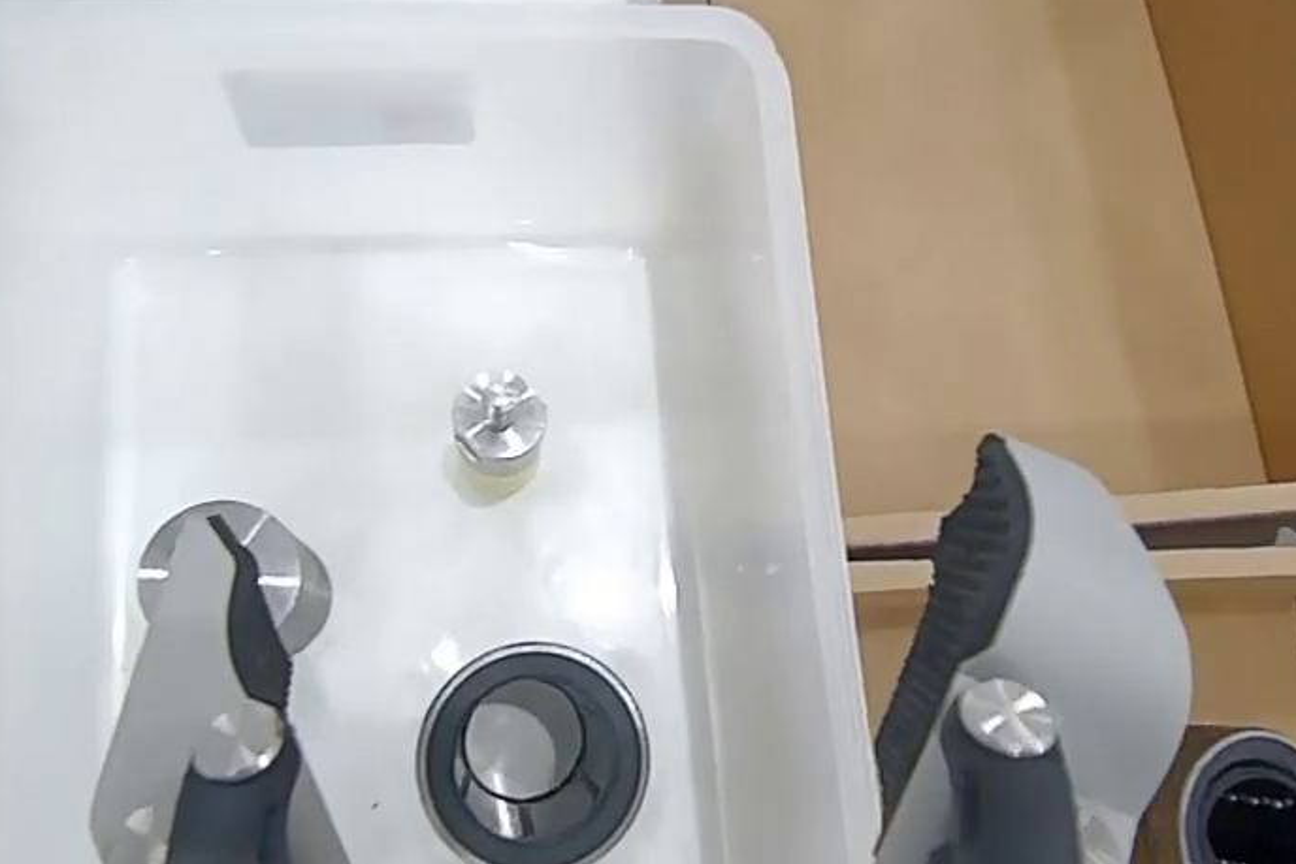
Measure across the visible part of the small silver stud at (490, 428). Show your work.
Physical span ≈ 2.4 cm
Endpoints: (453, 428), (545, 428)
Apparent span = 545 − 453 = 92 px
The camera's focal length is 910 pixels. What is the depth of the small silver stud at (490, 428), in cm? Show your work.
Depth = focal length × physical span / apparent span = 910 × 2.4 / 92 = 23.7 cm
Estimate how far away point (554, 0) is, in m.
0.321
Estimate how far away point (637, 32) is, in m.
0.211
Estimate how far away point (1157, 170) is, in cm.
34.6
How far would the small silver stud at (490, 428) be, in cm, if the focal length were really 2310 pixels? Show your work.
Depth = focal length × physical span / apparent span = 2310 × 2.4 / 92 = 60.3 cm
